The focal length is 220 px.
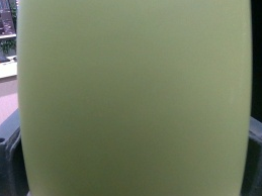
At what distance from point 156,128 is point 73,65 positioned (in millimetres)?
24

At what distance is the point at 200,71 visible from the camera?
51 mm

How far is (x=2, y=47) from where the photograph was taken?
3323mm

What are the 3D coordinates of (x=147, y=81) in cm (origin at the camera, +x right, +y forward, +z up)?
(0.3, 5.0, 0.4)

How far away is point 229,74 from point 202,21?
0.014 meters

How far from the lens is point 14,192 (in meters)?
0.069

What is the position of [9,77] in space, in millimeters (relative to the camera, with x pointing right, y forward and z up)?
(-784, 1339, 134)

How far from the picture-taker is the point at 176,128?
5.3cm

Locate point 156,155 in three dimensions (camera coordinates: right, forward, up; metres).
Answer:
(0.006, 0.054, -0.014)

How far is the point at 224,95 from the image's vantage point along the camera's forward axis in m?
0.054

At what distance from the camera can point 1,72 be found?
1.277 metres

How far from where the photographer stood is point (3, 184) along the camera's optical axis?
6.8 centimetres

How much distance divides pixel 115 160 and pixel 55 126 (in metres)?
0.017

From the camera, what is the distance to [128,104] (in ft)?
0.167

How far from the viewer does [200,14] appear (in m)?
0.049

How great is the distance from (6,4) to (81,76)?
1981 millimetres
